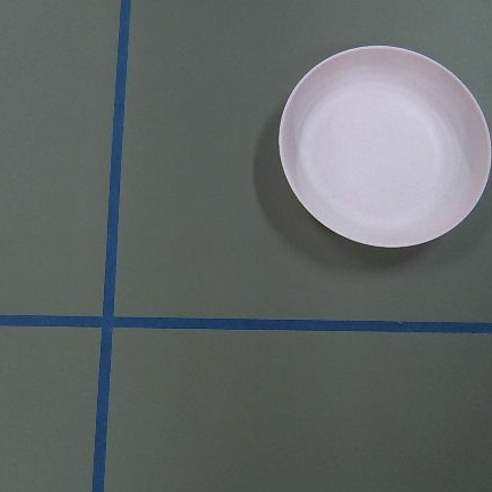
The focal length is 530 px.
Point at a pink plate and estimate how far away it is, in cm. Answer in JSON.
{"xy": [385, 146], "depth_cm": 51.6}
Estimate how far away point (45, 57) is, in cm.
52.9
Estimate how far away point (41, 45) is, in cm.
53.1
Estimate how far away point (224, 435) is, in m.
0.47
